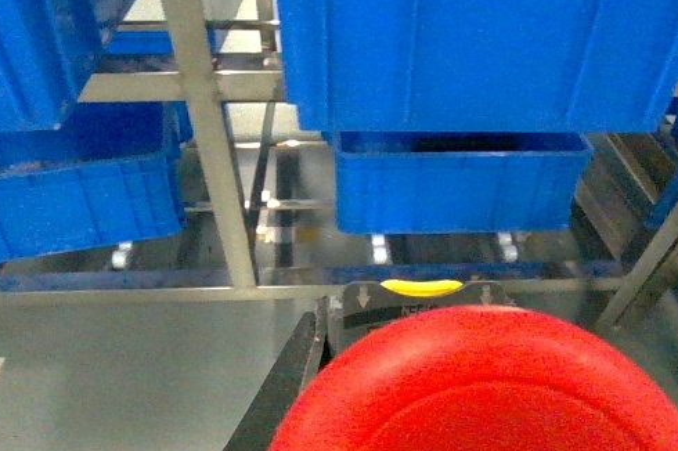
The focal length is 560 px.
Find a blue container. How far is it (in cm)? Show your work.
Pixel: (401, 183)
Endpoints: (336, 183), (576, 183)
Size in pixels = 576 - 336 = 240 px
True size ~ 40.5 cm
Distance from the camera = focal length * true size / size in pixels = 560 * 40.5 / 240 = 94.5 cm
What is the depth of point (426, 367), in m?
0.064
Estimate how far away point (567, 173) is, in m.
0.935
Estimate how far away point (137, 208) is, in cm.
94.0
